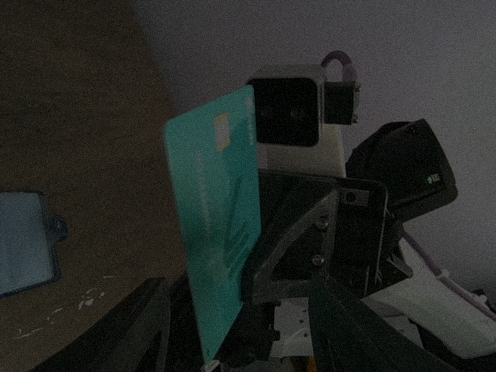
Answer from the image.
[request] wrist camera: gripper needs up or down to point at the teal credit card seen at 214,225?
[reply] up
